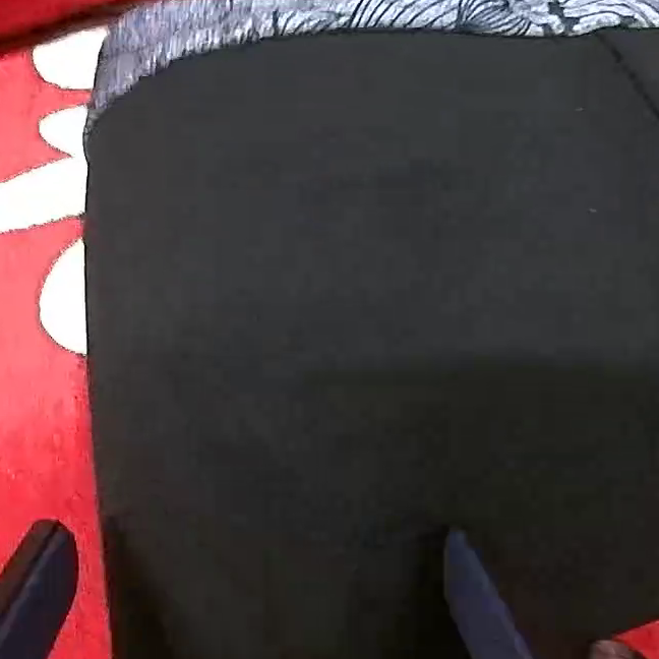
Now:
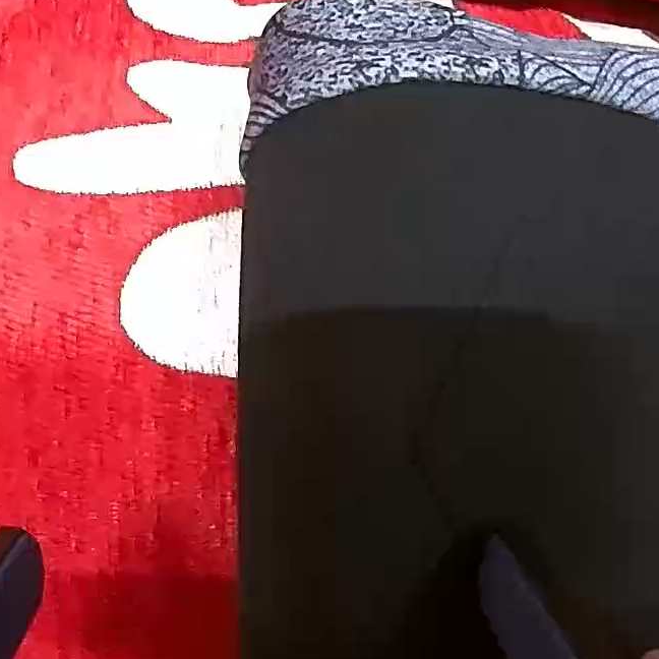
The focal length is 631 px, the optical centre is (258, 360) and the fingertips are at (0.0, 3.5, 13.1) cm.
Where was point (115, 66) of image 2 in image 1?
[28, 122]
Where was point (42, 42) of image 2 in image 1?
out of view
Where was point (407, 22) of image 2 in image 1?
[188, 16]
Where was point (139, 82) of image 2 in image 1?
[47, 131]
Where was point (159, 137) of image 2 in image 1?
[63, 171]
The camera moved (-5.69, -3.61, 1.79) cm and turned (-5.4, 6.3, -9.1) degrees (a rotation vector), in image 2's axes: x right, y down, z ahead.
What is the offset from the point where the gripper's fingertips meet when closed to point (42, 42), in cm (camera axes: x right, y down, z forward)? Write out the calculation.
Match in image 1: out of view, so can't triangulate
Depth ~ 21.8 cm
Right of the camera ~ -8.6 cm
Down from the camera ~ -12.7 cm
From the fingertips = (right, down, depth) - fingertips = (-8.6, -12.7, 21.8) - (0.0, 3.5, 13.1) = (-8.6, -16.2, 8.7) cm
Would closing now pinch that exact spot? no
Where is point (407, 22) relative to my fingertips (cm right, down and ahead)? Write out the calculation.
Match in image 1: (188, 16)
Lens distortion: too large to triangulate
Depth ~ 13.8 cm
Right of the camera ~ 3.7 cm
Down from the camera ~ -8.4 cm
From the fingertips = (right, down, depth) - fingertips = (3.7, -8.4, 13.8) - (0.0, 3.5, 13.1) = (3.7, -11.9, 0.7) cm
Would closing now pinch that exact spot? no
